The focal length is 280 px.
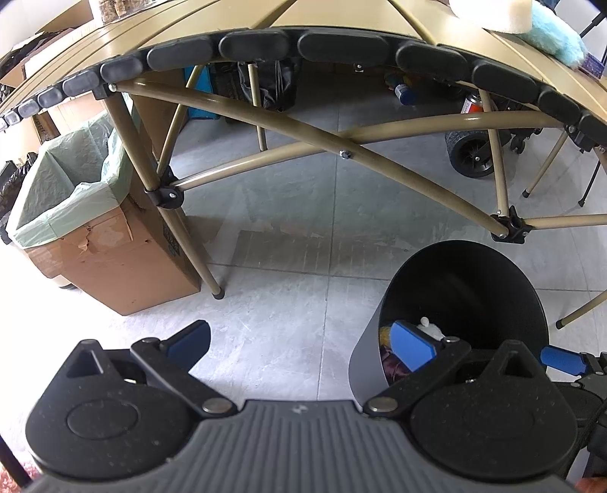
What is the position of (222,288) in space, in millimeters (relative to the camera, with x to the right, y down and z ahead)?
(-164, 72, 567)

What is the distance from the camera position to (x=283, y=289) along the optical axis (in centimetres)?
56.3

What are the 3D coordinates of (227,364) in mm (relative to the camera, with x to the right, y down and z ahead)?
(-139, 207, 489)

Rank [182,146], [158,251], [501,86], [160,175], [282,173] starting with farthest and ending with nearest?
[182,146] > [282,173] > [158,251] > [160,175] > [501,86]

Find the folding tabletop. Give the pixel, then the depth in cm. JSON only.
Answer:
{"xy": [341, 22], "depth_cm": 7.6}

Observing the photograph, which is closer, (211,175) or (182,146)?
(211,175)

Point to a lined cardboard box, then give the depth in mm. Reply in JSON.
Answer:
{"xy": [87, 227], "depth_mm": 289}

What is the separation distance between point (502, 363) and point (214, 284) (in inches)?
19.69

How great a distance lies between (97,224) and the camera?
0.293m

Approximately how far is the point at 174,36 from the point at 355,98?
0.997 meters

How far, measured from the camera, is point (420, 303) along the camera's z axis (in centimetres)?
37.6

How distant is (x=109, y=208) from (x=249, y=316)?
334 mm

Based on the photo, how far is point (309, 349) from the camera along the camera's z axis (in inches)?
19.77

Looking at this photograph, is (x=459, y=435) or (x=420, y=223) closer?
(x=459, y=435)

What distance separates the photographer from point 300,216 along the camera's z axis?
649mm

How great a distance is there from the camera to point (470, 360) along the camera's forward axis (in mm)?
78

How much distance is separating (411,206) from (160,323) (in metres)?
0.637

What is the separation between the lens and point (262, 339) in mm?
514

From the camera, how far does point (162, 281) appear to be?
480 mm
